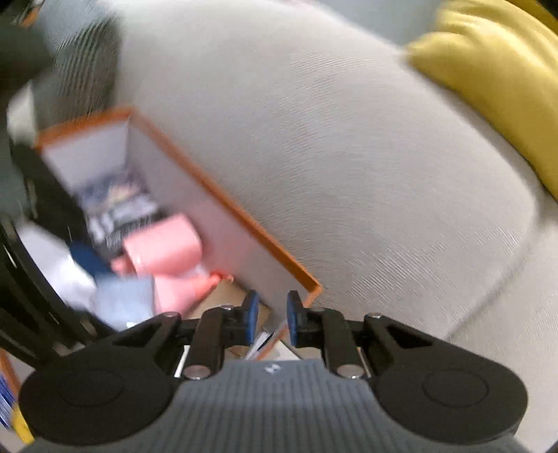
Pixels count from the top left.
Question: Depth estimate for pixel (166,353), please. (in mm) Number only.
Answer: 69

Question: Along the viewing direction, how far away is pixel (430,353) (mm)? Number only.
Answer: 60

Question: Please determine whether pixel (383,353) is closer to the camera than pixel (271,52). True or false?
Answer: True.

